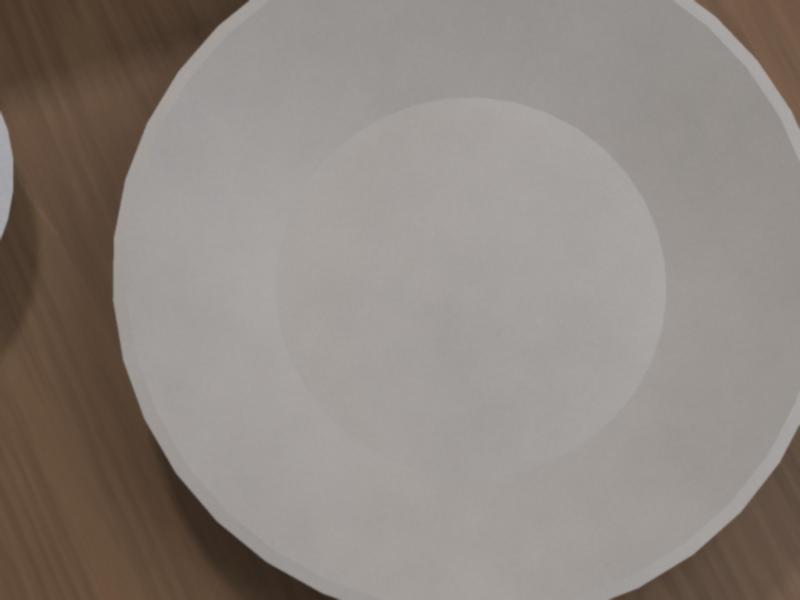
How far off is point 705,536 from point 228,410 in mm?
111

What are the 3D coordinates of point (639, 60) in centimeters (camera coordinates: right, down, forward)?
(5.6, -5.6, 52.9)

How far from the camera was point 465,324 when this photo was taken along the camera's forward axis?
1.728 feet

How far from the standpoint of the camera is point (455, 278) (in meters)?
0.53

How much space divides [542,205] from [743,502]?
0.09 m

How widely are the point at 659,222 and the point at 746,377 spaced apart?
0.04 m

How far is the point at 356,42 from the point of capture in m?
0.53

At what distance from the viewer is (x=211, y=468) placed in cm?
50.2

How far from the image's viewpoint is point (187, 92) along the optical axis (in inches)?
20.46

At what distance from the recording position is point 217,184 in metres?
0.53

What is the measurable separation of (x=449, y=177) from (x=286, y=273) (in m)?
0.04

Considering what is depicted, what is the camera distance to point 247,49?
1.721 feet

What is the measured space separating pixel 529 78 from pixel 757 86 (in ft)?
0.18

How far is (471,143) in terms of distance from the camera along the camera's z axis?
0.54m

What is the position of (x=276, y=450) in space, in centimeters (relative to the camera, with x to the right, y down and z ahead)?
(-2.8, 3.4, 51.2)

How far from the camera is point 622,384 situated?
1.716 feet

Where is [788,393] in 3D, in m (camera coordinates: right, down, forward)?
(0.087, 0.021, 0.503)

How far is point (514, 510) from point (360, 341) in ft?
0.18
